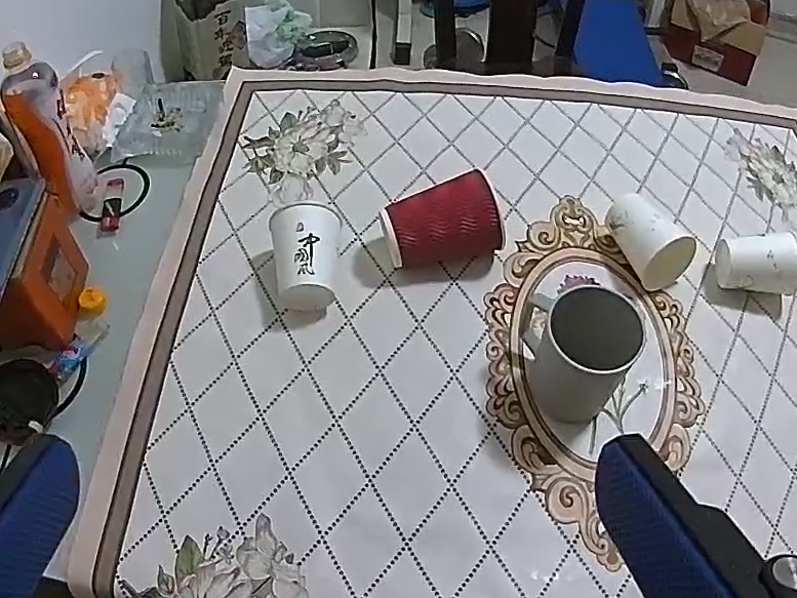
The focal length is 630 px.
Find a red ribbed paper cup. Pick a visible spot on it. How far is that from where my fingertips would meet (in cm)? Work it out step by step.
Where the fingertips would meet: at (332, 417), depth ≈ 13.1 cm
Red ribbed paper cup: at (450, 222), depth ≈ 59.2 cm
Forward = object depth - fingertip depth = 59.2 - 13.1 = 46.1 cm
Right of the fingertips ≈ 11.1 cm
Down from the fingertips ≈ -6.5 cm
Total distance = √(forward² + right² + down²) = √(46.1² + 11.1² + (-6.5)²) = 47.9 cm
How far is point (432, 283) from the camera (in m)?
0.626
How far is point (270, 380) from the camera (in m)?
0.569
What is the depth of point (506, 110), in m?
0.796
